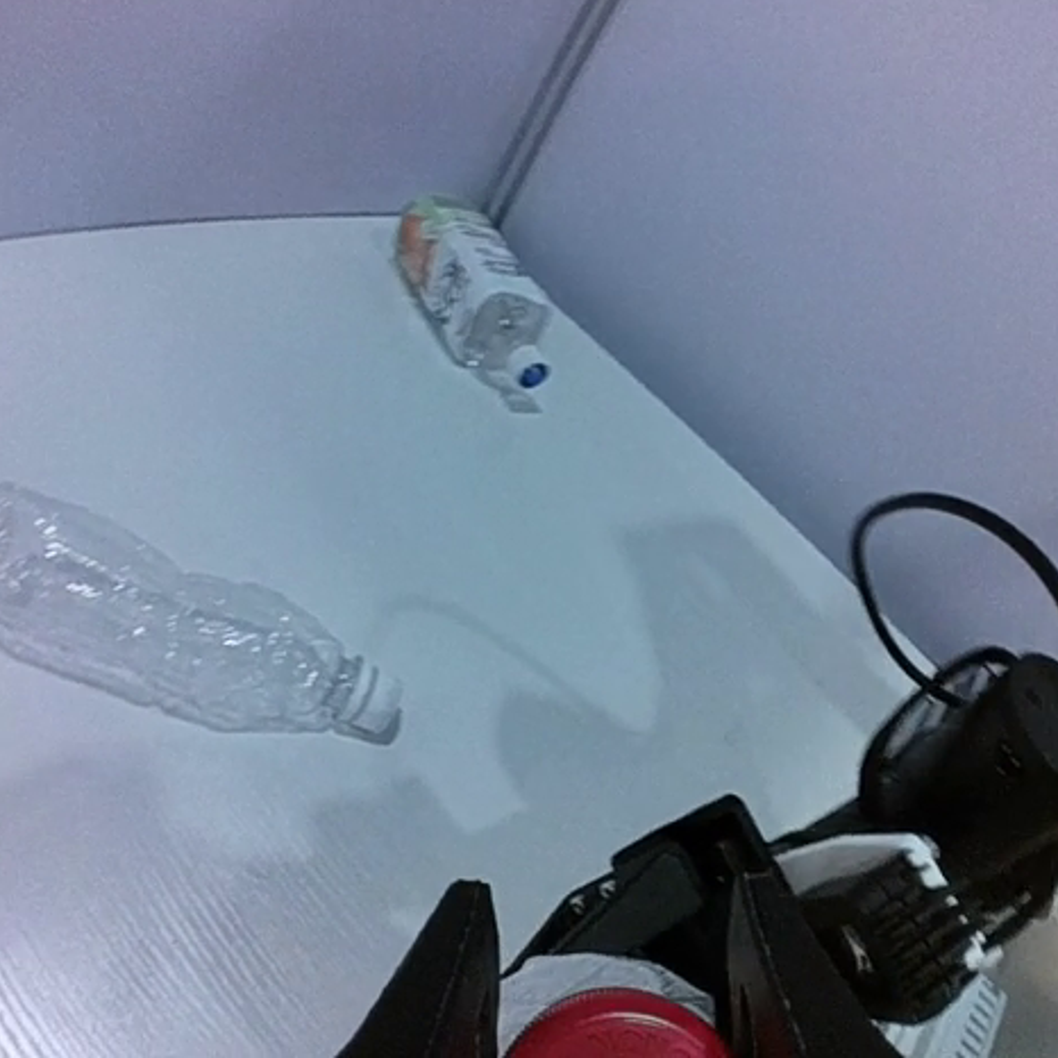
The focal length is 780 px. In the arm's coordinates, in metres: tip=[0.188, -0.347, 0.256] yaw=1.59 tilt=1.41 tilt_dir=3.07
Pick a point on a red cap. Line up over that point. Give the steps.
Red cap: pixel (618, 1027)
Spot straight below the gripper: below the picture
Offset right in the picture ≈ 0.005 m
Offset up in the picture ≈ -0.018 m (measured in the arm's xy plane; from this camera angle, the point appears above the landing spot)
Picture right, in the arm's axes = (cos(yaw), sin(yaw)) = (cos(1.59), sin(1.59)) = (-0.019, 1.000)
Picture up, in the arm's axes = (-sin(yaw), cos(yaw)) = (-1.000, -0.019)
Move = offset right · picture right + offset up · picture up = 0.005 · (-0.019, 1.000) + (-0.018) · (-1.000, -0.019) = (0.018, 0.005) m
Goal = tip + move = (0.188, -0.347) + (0.018, 0.005) = (0.206, -0.342) m
Length of the move = √(0.018² + 0.005²) = 0.019 m
Lined up before moving (within 0.02 m)? 0.019 < 0.02, so yes
